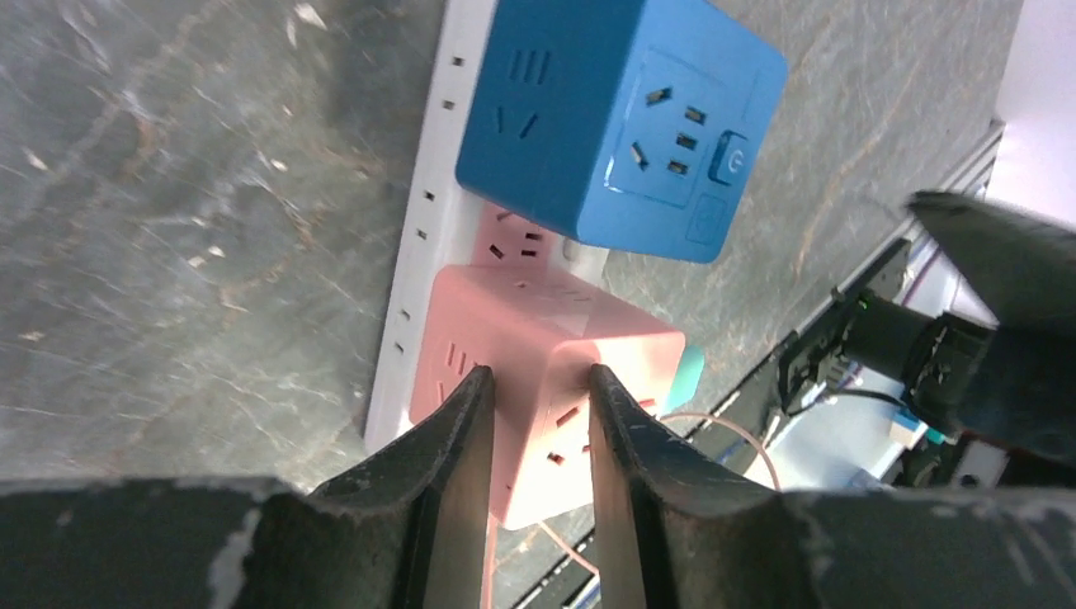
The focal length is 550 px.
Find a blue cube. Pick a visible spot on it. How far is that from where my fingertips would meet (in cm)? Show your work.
Where the fingertips would meet: pixel (539, 374), depth ≈ 14.9 cm
Blue cube: pixel (629, 89), depth ≈ 11.7 cm
Ahead = object depth − fingertip depth = 11.7 − 14.9 = -3.2 cm
Right of the fingertips ≈ 2.0 cm
Down from the fingertips ≈ -6.5 cm
Distance = √(ahead² + right² + down²) = √((-3.2)² + 2.0² + (-6.5)²) = 7.5 cm
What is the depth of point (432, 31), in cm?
17.4
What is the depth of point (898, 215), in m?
0.497
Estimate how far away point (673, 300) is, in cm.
32.0
